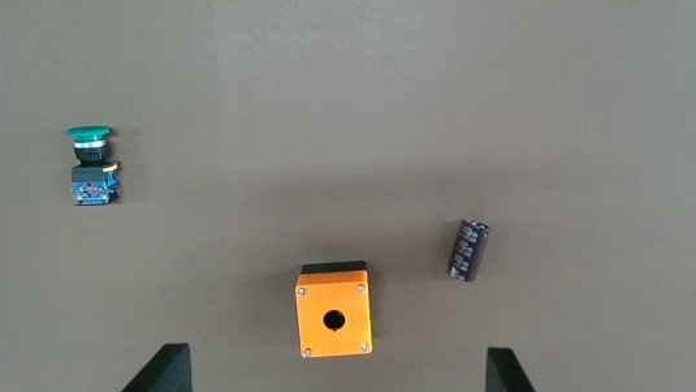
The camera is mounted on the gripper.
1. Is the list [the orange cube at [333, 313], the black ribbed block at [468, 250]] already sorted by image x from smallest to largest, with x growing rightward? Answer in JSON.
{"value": "yes"}
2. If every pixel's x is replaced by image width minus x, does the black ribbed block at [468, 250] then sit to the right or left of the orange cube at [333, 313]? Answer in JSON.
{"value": "left"}
